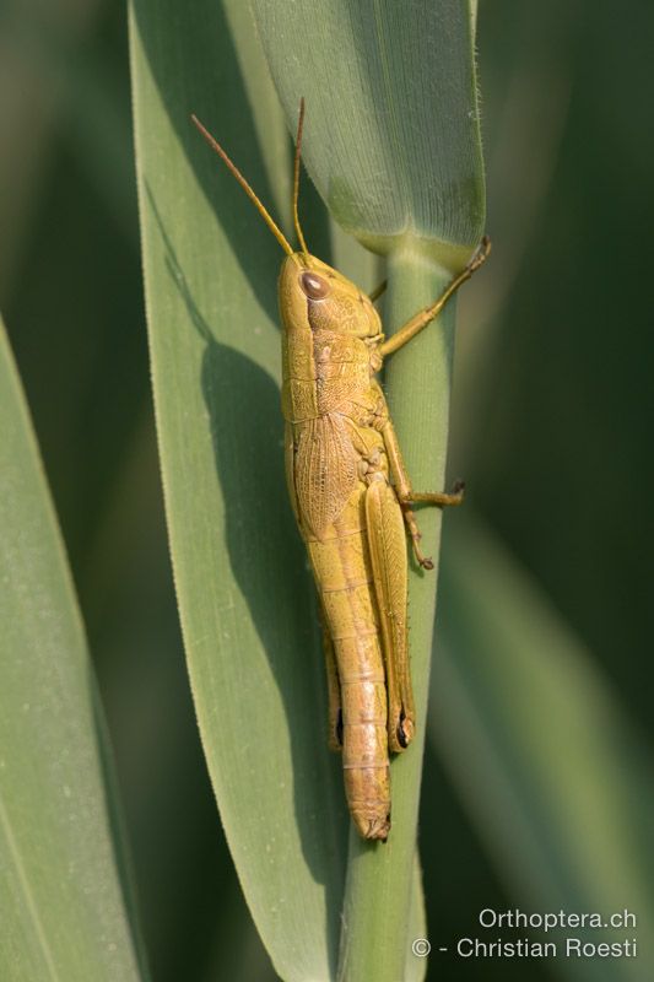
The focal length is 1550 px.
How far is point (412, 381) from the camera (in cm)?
5.2
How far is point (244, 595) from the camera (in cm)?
5.8
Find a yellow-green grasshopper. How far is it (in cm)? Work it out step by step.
Pixel: (352, 501)
Opposite edges: (303, 108), (383, 838)
Size in the image = √((383 − 303)² + (838 − 108)²) = 734 px
Physical size ≈ 2.9 cm
Depth = focal length × physical size ÷ size in the image = 1550 × 2.9 ÷ 734 = 6.1 cm
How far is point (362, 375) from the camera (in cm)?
6.4
